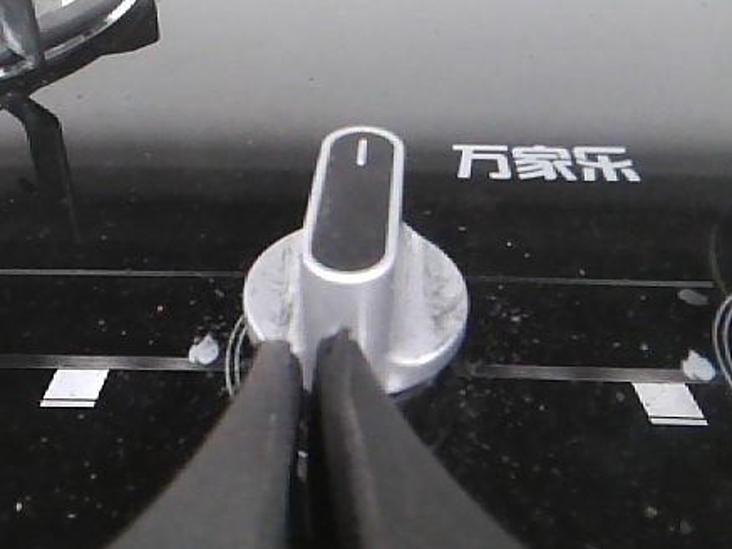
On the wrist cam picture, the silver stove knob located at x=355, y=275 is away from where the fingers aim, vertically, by 1.3 centimetres up.
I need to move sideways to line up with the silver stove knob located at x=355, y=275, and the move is 0.8 centimetres right.
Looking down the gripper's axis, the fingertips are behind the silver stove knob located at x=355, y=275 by 1.2 centimetres.
